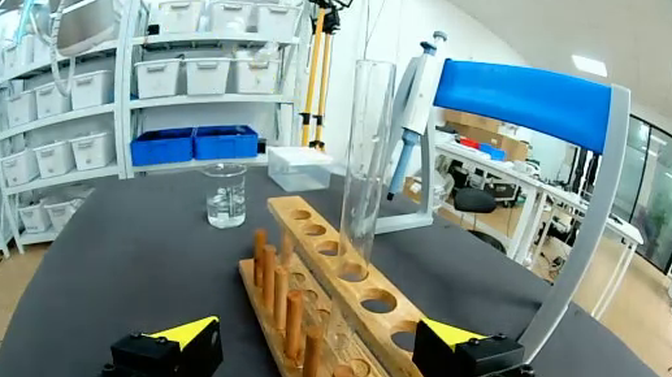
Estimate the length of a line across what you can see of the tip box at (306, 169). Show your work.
Real span ~ 14.1 cm
Endpoints: (268, 169), (332, 169)
Span in pixels = 332 - 268 = 64 px
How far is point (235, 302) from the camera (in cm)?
25.5
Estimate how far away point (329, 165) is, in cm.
56.3
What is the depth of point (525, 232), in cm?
150.6
